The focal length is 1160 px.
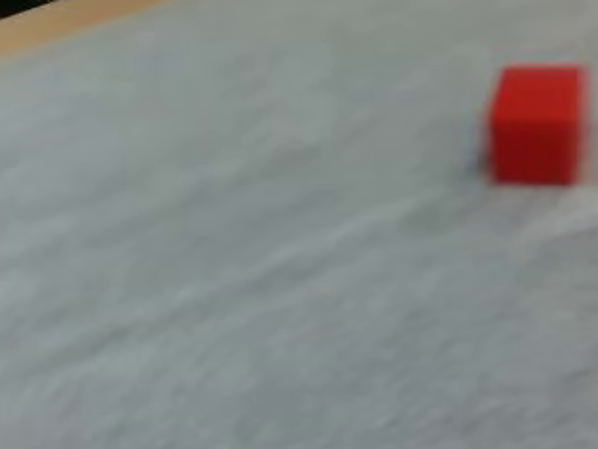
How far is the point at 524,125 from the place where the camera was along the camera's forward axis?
0.443m

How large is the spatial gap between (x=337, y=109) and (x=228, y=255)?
0.094 m

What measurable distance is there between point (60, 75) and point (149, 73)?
50 mm

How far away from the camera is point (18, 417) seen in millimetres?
443

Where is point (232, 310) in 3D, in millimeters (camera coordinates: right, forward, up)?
(-26, 454, -33)

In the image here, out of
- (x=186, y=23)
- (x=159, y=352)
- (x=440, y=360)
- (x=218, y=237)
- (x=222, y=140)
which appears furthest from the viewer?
(x=186, y=23)

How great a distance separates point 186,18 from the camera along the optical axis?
0.614m

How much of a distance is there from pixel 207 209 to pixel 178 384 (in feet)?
0.308

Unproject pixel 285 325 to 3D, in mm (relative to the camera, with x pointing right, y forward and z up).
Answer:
(-5, 441, -38)

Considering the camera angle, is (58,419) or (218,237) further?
(218,237)

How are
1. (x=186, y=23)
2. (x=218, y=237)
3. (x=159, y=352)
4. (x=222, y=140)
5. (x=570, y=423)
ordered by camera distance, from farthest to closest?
(x=186, y=23)
(x=222, y=140)
(x=218, y=237)
(x=159, y=352)
(x=570, y=423)

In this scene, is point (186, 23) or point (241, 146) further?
point (186, 23)

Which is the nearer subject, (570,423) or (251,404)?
(570,423)

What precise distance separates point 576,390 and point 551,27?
0.208 metres

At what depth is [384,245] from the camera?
0.459 m

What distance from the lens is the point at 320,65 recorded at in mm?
555

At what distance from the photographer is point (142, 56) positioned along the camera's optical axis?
59.8cm

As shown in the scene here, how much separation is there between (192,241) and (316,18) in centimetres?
15.5

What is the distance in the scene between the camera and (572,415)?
1.252ft

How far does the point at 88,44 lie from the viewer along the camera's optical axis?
618mm

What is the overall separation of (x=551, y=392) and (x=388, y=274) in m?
0.086

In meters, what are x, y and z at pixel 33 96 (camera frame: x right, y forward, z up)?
(-0.132, 0.595, 0.063)

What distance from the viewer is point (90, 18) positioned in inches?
25.28
